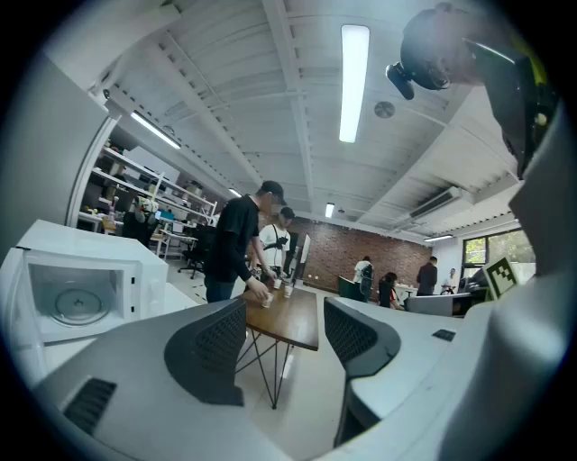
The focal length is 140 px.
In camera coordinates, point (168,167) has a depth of 313cm.
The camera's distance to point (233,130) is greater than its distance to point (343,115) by 98cm.
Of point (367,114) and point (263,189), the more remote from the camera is point (367,114).
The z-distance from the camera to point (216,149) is 270cm.
